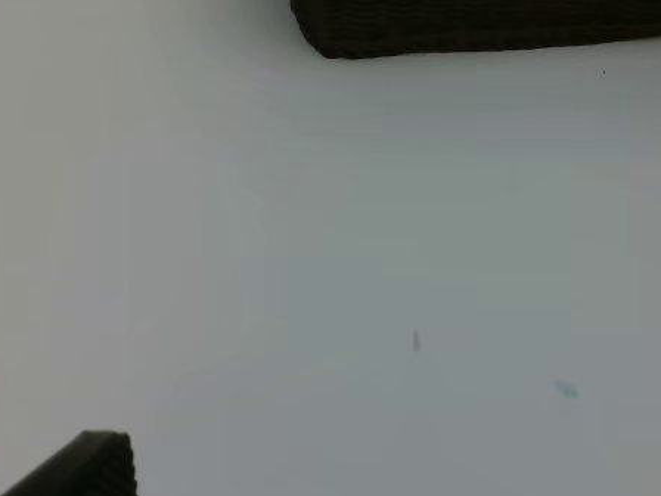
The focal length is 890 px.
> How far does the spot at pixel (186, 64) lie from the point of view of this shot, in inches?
21.0 inches
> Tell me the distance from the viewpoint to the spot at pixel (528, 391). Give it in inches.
16.3 inches
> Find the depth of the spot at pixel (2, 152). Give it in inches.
19.4 inches
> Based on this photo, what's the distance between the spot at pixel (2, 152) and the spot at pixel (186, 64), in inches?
4.5 inches
